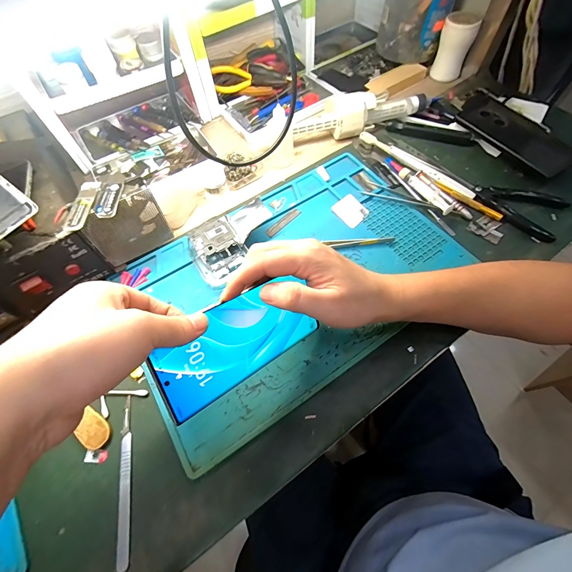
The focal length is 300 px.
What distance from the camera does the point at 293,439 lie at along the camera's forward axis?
26.9cm

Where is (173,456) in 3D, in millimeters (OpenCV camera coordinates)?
(-101, 153, 266)

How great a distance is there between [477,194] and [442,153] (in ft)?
0.30

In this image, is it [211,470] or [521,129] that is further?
[521,129]

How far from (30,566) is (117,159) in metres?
0.48

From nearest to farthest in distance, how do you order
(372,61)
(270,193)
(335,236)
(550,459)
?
(335,236)
(270,193)
(372,61)
(550,459)

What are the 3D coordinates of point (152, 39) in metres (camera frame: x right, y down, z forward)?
(-0.187, -0.345, 0.416)

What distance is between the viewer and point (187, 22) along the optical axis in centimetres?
39.3

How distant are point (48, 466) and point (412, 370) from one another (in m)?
0.35

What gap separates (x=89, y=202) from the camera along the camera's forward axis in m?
0.30

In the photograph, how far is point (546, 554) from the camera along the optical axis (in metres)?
0.23

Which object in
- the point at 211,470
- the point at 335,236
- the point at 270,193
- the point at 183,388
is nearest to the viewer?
the point at 183,388

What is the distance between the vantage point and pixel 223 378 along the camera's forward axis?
24.3 centimetres

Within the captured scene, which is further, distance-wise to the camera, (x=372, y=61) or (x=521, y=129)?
(x=372, y=61)

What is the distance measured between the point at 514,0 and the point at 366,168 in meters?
0.32

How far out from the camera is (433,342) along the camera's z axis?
0.30 m

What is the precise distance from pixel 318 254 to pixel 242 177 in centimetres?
25.9

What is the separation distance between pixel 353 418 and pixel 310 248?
0.16 metres

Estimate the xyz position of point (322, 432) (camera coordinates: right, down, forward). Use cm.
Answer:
(3.3, 13.4, 27.2)

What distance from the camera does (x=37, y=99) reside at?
14.32 inches

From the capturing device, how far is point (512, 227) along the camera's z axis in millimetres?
366

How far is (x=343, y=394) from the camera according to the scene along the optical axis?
0.28 metres

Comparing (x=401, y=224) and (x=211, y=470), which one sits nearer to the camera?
(x=211, y=470)
